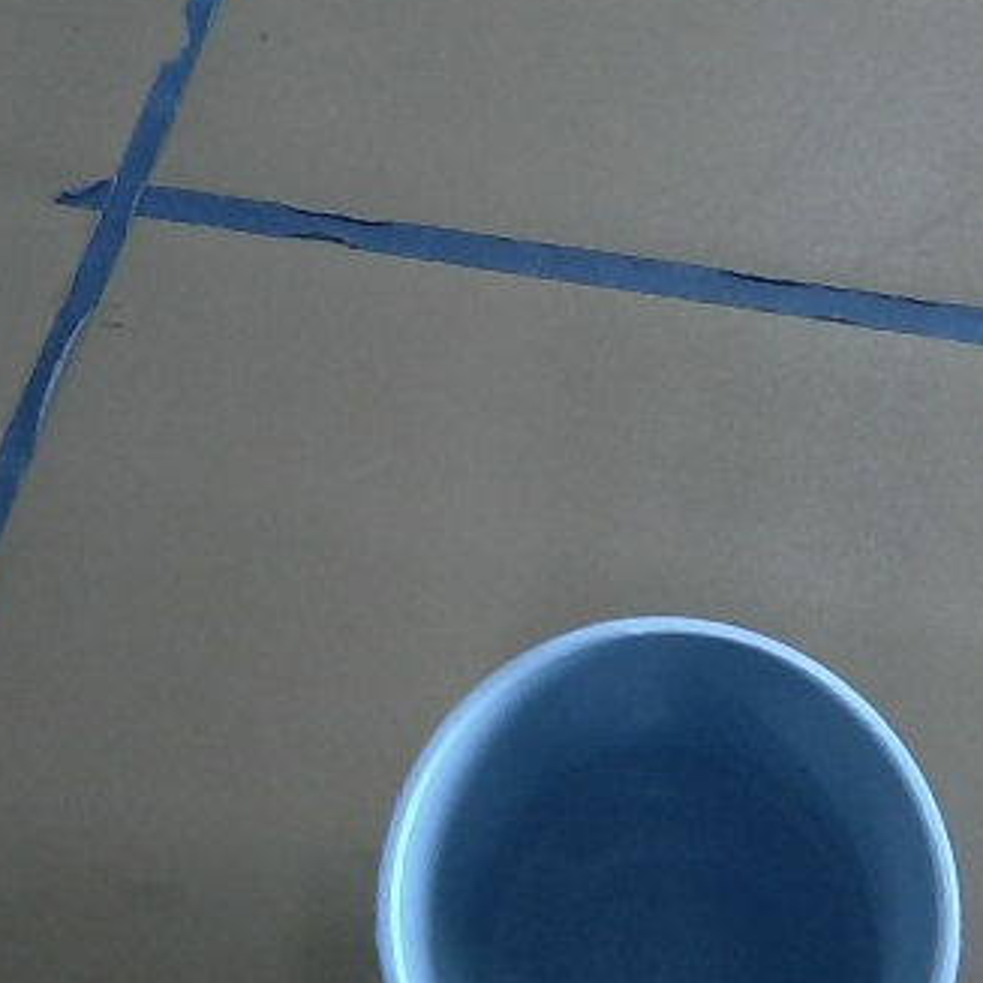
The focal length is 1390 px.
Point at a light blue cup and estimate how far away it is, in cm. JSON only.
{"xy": [671, 930], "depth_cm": 27.8}
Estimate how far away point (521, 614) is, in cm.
31.4
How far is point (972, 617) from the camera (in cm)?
30.6
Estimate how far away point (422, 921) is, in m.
0.202
